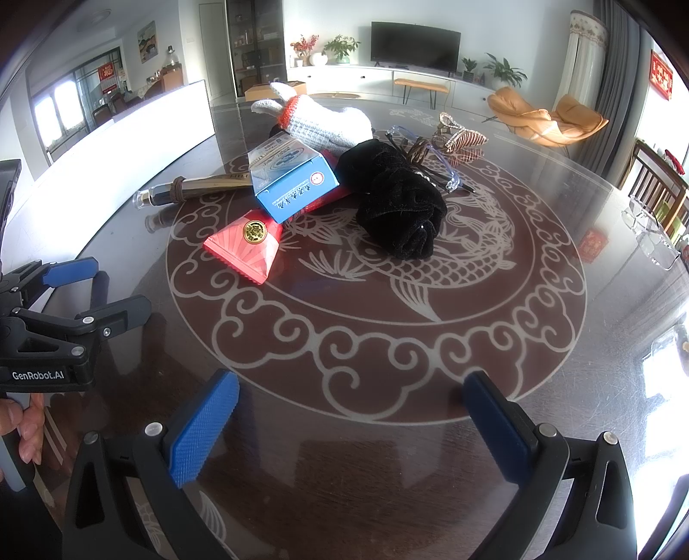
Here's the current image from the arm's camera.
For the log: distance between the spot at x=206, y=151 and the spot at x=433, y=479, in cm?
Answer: About 41 centimeters
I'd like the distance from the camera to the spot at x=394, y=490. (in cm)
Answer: About 9 centimeters
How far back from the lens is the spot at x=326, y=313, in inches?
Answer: About 5 inches
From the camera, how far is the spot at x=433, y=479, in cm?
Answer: About 9 centimeters
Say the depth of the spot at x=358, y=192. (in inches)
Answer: About 7 inches
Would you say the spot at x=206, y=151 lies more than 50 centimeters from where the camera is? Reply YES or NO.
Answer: NO
